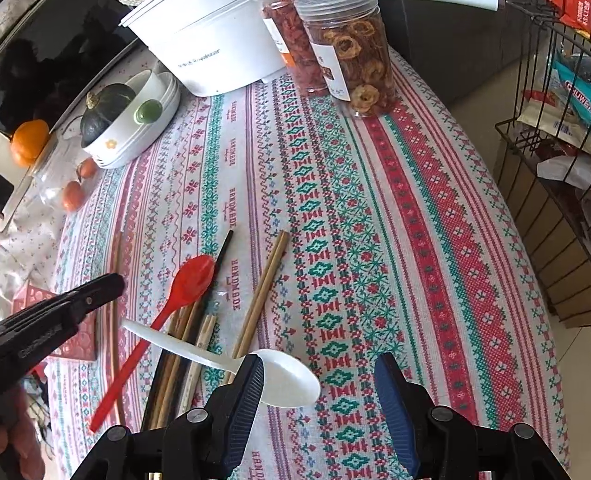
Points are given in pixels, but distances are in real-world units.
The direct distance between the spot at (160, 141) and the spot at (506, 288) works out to 421 millimetres.
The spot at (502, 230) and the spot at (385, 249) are 82 millimetres apart.
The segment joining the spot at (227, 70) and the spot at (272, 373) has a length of 314 millimetres.
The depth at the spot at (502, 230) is 152 millimetres.
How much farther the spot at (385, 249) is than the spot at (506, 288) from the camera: 44 millimetres.
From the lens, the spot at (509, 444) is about 47 millimetres away.
